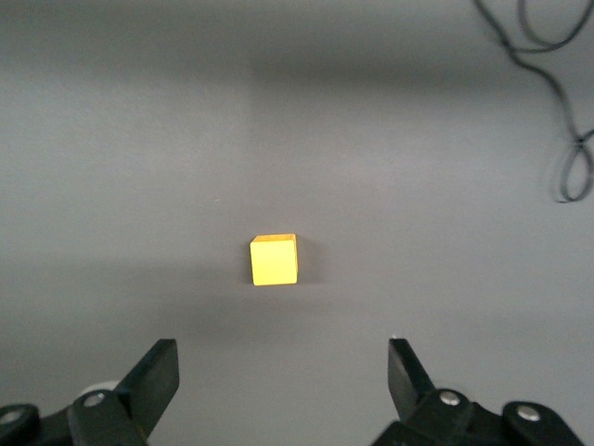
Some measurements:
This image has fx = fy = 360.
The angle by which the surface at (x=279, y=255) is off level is 3 deg.
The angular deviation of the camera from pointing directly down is 6 deg.
